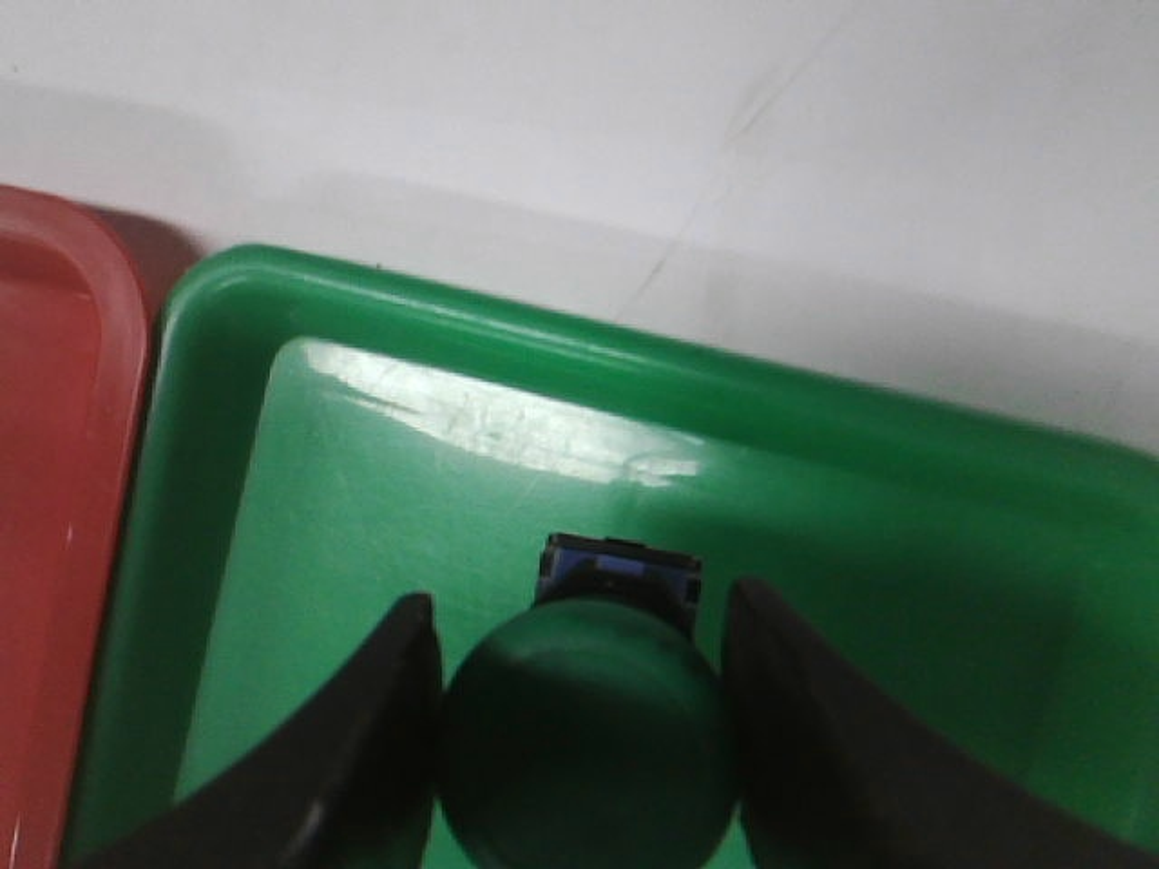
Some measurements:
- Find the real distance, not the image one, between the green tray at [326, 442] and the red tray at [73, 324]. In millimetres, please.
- approximately 83 millimetres
